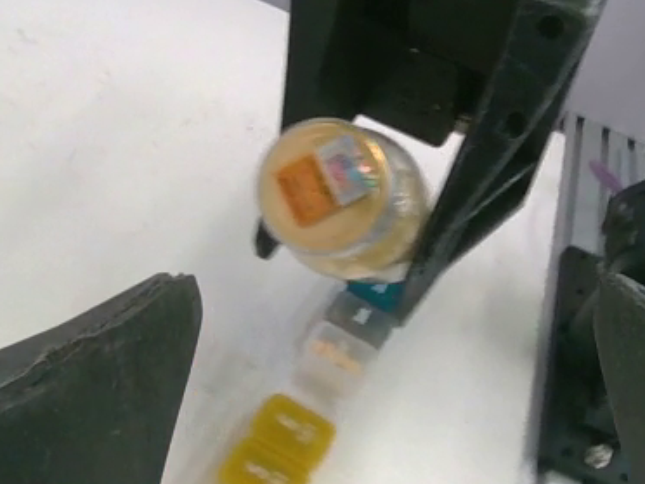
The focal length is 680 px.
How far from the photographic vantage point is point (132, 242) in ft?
1.455

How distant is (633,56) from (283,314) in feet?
1.432

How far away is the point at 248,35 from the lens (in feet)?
2.042

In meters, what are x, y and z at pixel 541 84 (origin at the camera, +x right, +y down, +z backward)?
(0.067, -0.048, -0.199)

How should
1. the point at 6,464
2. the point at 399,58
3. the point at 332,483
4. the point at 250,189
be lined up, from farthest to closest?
the point at 250,189
the point at 332,483
the point at 399,58
the point at 6,464

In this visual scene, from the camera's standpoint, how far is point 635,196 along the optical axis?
398 mm

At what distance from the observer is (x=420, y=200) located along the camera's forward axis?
218mm

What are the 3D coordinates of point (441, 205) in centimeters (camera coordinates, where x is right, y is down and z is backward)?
(4.0, -1.2, -22.3)

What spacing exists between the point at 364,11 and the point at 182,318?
0.481ft

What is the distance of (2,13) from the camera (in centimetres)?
55.7

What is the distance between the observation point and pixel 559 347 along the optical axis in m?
0.459

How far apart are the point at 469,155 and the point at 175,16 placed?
1.531 feet

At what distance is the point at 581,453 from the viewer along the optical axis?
0.412 meters

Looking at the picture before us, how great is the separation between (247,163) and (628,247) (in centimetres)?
27.5

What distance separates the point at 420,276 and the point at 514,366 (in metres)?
0.252

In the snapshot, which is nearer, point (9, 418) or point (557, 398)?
point (9, 418)

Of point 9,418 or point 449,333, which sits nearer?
point 9,418

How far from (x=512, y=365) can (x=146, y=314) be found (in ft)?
1.209

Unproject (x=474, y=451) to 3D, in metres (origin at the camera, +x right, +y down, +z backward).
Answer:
(0.091, 0.125, -0.403)

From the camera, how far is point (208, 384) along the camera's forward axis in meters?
0.392

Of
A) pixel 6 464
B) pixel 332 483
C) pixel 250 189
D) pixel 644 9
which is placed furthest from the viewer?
pixel 644 9

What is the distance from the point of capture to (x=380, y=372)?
42.4cm

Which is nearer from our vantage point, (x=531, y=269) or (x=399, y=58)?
(x=399, y=58)
